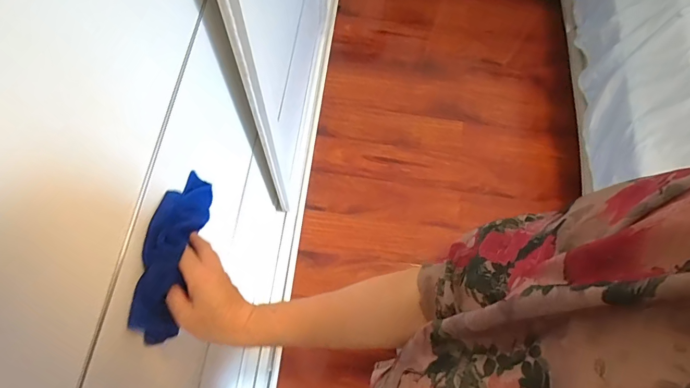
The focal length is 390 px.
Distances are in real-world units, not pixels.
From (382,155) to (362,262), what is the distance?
0.413 m

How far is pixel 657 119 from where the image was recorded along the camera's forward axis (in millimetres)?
1116

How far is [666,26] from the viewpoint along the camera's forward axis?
1.174 metres

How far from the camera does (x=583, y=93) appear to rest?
1.379m

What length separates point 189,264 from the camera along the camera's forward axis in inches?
16.67

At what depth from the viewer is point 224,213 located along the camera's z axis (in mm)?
1203

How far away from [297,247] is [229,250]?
8.34 inches

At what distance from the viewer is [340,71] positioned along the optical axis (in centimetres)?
159.5

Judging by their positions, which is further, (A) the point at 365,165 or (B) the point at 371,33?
(B) the point at 371,33

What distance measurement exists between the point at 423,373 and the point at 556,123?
56.89 inches

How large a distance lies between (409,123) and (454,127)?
16.8 centimetres

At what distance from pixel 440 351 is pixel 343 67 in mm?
1465

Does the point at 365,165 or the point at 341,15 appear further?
the point at 341,15

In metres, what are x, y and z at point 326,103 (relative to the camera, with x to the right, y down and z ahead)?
(-0.072, -0.350, 1.496)

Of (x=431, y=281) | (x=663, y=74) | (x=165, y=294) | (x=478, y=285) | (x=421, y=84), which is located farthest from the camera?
(x=421, y=84)

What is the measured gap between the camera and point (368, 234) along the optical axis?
1323mm

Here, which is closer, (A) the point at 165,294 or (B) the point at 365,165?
(A) the point at 165,294

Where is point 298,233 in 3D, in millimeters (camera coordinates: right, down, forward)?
(-150, 129, 1246)

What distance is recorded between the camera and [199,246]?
45.4cm

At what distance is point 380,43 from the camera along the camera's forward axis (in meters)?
1.689

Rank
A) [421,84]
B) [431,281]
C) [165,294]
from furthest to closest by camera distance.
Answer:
[421,84], [165,294], [431,281]

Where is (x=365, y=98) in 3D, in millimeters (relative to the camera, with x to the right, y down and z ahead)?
(79, -375, 1522)

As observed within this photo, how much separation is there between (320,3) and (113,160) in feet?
2.844
